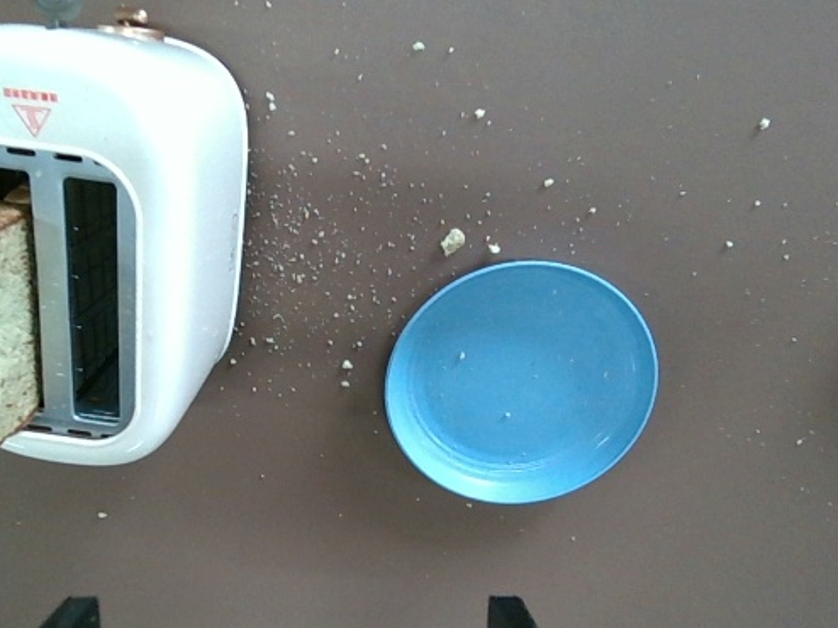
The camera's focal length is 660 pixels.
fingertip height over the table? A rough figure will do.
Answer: 13 inches.
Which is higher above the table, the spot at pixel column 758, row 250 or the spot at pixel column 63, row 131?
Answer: The spot at pixel column 63, row 131.
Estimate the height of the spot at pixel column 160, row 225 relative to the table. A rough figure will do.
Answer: 6 inches.
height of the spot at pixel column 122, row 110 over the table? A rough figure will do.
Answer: 6 inches.
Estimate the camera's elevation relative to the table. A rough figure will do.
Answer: 18 inches.
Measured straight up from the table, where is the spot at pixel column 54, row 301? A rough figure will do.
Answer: 6 inches.
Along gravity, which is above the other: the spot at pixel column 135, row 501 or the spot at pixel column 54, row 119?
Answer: The spot at pixel column 54, row 119.
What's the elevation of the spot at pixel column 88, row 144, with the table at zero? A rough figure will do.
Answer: 6 inches.
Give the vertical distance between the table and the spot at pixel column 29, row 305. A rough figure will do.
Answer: 6 inches.
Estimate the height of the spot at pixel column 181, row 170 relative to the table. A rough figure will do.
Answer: 6 inches.
